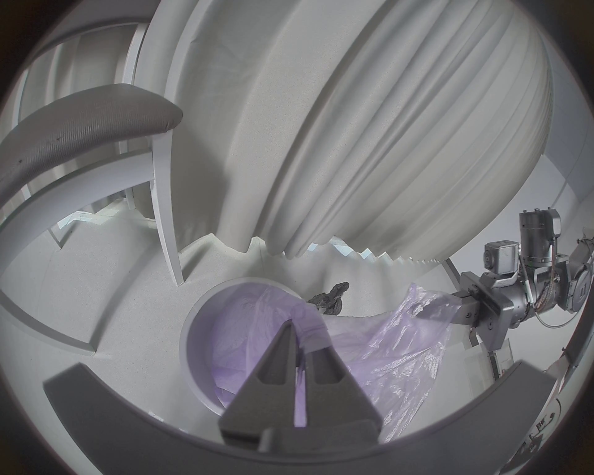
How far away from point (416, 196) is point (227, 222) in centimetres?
74.5

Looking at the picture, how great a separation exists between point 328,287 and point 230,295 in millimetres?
488

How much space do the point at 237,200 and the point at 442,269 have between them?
9.491 feet

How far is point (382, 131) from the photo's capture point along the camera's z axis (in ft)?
0.926

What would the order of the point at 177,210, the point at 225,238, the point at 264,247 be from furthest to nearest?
the point at 264,247 → the point at 225,238 → the point at 177,210

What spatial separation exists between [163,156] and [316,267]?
2.134 feet

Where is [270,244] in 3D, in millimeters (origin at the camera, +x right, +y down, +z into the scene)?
(-94, 23, 582)

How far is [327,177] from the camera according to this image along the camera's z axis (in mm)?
379

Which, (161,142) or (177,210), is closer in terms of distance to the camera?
(161,142)

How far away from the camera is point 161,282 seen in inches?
14.56

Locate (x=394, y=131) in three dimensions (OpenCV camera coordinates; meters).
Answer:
(0.229, -0.250, 0.296)

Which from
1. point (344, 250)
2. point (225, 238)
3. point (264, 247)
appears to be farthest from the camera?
point (344, 250)

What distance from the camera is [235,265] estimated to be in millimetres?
531

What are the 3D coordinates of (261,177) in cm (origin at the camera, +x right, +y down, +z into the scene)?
(-8.2, -14.2, 35.8)

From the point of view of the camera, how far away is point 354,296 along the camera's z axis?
0.698 m

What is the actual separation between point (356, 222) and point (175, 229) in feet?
2.298

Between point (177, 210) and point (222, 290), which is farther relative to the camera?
point (177, 210)

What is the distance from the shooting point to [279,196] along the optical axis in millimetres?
488

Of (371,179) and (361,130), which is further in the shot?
(371,179)

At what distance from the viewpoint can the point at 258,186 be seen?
0.375 metres

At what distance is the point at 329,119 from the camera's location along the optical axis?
317mm

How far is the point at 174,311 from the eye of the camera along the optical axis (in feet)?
1.140

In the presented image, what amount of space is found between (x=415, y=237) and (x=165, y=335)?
4.135 ft
